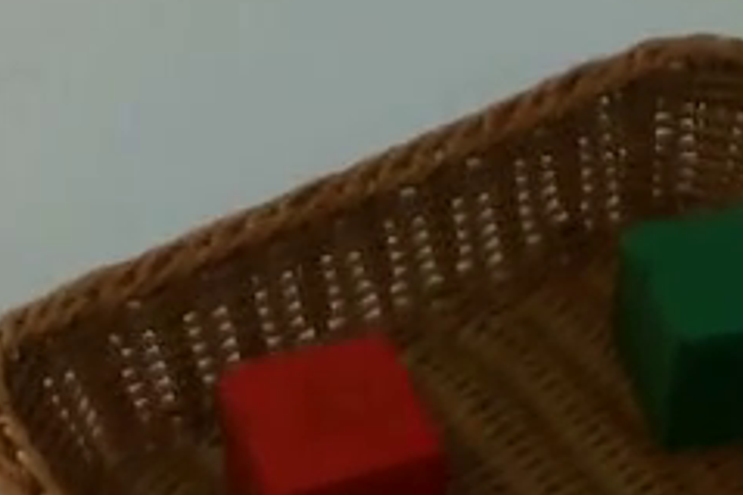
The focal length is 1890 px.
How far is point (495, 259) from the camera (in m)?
0.61
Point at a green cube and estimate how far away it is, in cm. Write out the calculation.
Location: (722, 306)
Endpoints: (710, 211), (742, 440)
Apparent span = √((742 - 710)² + (440 - 211)²) = 231 px
Real span ≈ 6.9 cm
Depth = focal length × real span / apparent span = 1890 × 6.9 / 231 = 56.5 cm
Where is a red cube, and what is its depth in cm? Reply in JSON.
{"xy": [331, 437], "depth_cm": 50.8}
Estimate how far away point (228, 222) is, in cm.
56.5
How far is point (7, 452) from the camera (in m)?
0.50
